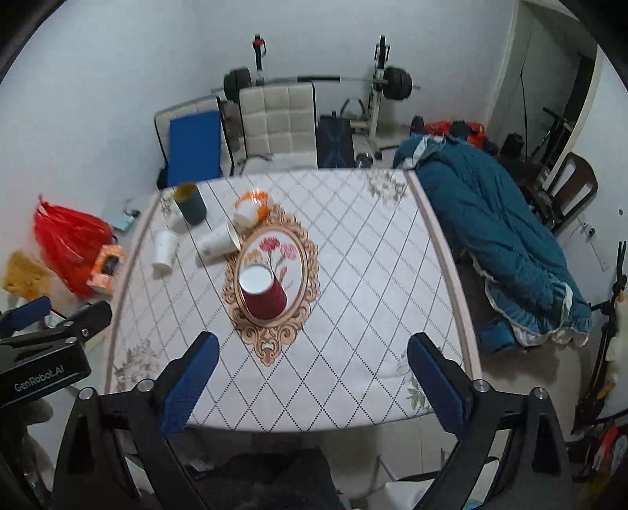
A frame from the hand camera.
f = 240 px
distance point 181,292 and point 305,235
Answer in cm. 32.2 cm
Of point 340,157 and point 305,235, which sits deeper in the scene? Point 340,157
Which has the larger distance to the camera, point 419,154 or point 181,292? Point 419,154
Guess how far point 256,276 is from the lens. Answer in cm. 39.7 cm
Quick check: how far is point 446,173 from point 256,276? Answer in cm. 144.2 cm
